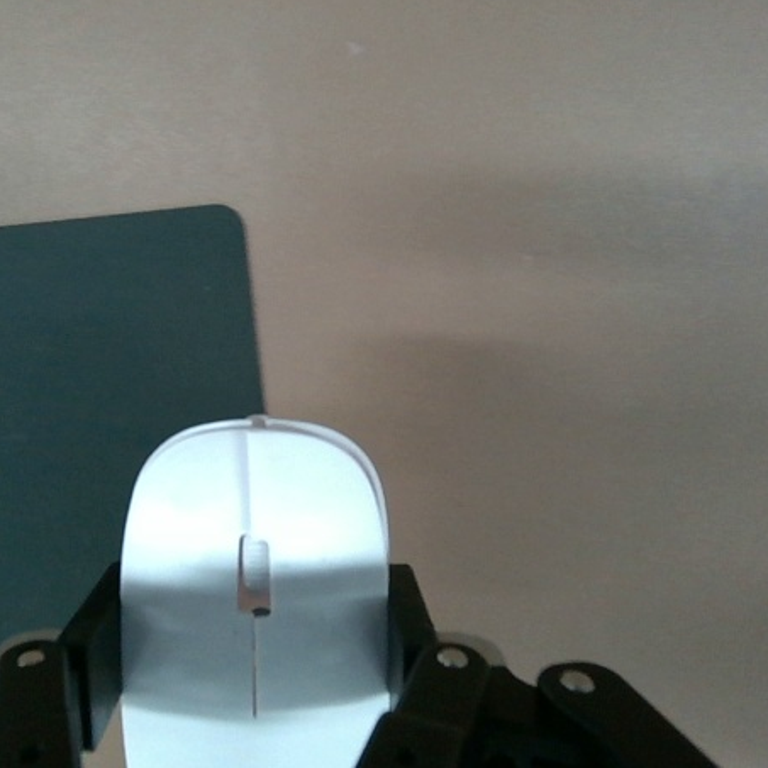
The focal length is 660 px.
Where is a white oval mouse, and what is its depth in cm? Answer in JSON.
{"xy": [255, 548], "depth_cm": 13.1}
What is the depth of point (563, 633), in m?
0.305
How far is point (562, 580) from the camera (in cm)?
29.7
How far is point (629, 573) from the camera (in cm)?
29.4
